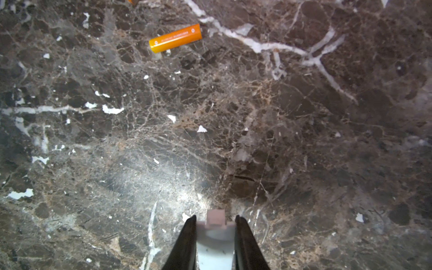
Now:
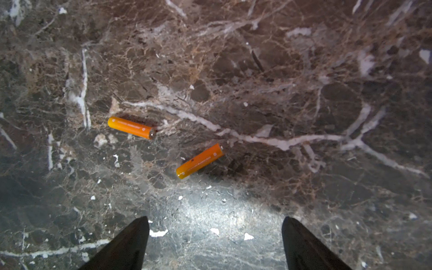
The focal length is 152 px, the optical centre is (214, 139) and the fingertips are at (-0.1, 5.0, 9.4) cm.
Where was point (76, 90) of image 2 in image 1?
out of view
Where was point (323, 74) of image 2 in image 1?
out of view
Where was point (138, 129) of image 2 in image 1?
out of view
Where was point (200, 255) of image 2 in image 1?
[150, 140]
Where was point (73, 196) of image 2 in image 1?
[21, 49]
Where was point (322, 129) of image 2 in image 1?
[292, 41]
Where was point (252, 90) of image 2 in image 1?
out of view
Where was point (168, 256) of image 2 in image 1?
[117, 136]
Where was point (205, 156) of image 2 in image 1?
[182, 31]
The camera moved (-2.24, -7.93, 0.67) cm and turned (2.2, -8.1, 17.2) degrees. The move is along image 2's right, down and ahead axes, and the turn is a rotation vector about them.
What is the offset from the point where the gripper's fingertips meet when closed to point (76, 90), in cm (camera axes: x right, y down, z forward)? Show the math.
Match in image 1: out of view, so can't triangulate
Estimated depth ≈ 15.3 cm
Right of the camera ≈ -13.9 cm
Down from the camera ≈ -4.7 cm
From the fingertips = (right, down, depth) − fingertips = (-13.9, -4.7, 15.3) − (-0.1, 5.0, 9.4) = (-13.8, -9.7, 5.9) cm
Would the fingertips close on that exact spot? no
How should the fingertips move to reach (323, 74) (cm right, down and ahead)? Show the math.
Match in image 1: out of view, so can't triangulate
Estimated depth ≈ 10.5 cm
Right of the camera ≈ 7.6 cm
Down from the camera ≈ -4.2 cm
From the fingertips = (right, down, depth) − fingertips = (7.6, -4.2, 10.5) − (-0.1, 5.0, 9.4) = (7.7, -9.2, 1.1) cm
Would the fingertips close on that exact spot? no
